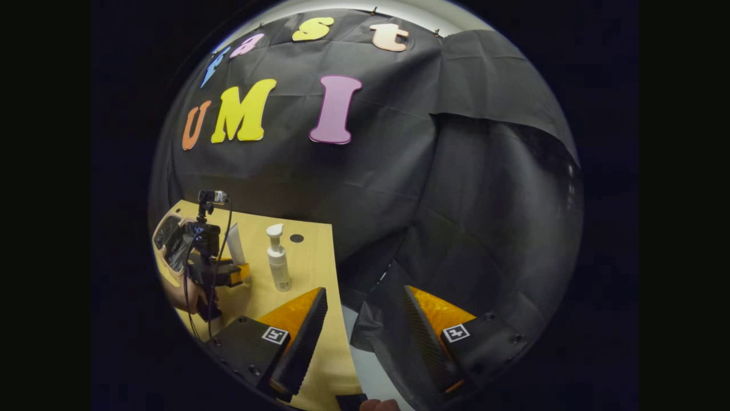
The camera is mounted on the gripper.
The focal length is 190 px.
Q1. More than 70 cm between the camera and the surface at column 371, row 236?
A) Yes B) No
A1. A

